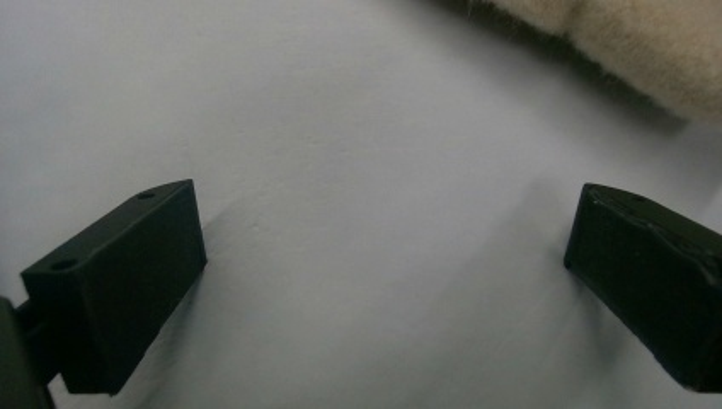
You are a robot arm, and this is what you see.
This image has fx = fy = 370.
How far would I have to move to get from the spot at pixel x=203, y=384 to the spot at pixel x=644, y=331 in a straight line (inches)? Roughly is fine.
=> 4 in.
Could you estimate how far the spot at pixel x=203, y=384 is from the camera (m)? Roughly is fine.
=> 0.09 m.
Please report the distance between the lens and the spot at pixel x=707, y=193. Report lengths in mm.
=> 110 mm.
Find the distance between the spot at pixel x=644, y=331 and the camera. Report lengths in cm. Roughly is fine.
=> 7 cm.
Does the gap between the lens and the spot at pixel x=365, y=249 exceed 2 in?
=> Yes.
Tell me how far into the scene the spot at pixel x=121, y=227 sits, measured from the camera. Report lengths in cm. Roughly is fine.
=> 6 cm.
